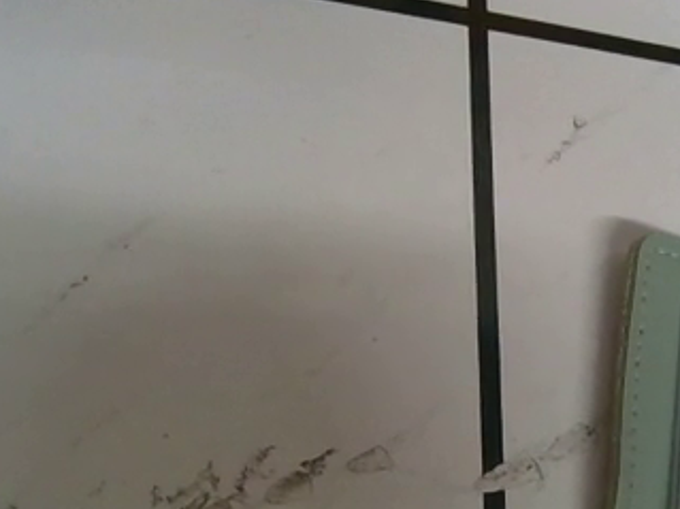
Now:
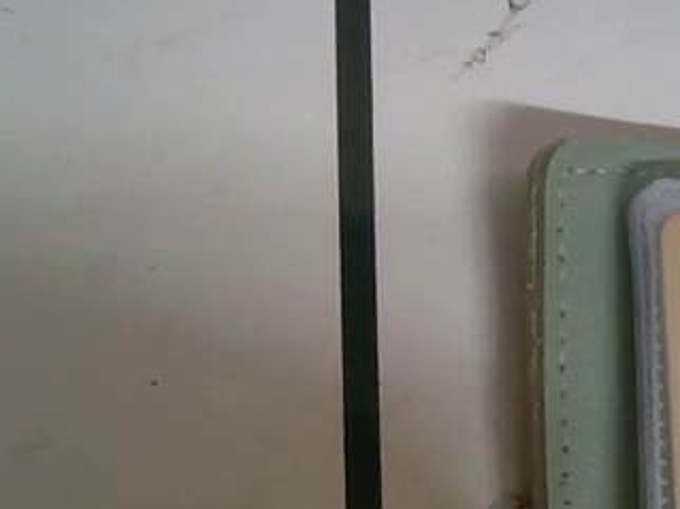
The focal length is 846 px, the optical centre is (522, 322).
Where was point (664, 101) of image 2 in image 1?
[679, 180]
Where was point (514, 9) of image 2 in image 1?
[577, 128]
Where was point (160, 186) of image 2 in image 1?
[377, 232]
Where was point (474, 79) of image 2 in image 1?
[554, 170]
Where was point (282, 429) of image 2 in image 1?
[444, 371]
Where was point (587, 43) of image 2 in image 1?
[625, 146]
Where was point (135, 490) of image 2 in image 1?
[364, 400]
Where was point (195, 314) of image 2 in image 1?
[395, 303]
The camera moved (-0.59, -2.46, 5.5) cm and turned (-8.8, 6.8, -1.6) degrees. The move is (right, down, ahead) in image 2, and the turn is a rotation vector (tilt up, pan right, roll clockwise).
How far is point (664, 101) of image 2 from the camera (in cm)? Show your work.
In image 1: (679, 180)
Lens distortion: small
With the camera's turn undone = (679, 180) rotated by (8.8, -6.8, 1.6) degrees = (587, 48)
Shift in x = 587 - 664 = -77 px
Pixels from centre = 587 - 522 = 65 px
Depth = (focal length * move right - pixels from centre * move ahead) / shift = (846 * (-0.59) - 65 * 5.5) / (-77) = (-499.14 - 357.5) / (-77) = -856.64 / (-77) = 11.1 cm
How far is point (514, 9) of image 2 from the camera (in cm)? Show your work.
In image 1: (577, 128)
Lens distortion: small
With the camera's turn undone = (577, 128) rotated by (8.8, -6.8, 1.6) degrees = (484, -14)
Shift in x = 484 - 514 = -30 px
Pixels from centre = 484 - 522 = -38 px
Depth = (focal length * move right - pixels from centre * move ahead) / shift = (846 * (-0.59) - (-38) * 5.5) / (-30) = (-499.14 - (-209)) / (-30) = -290.14 / (-30) = 9.7 cm
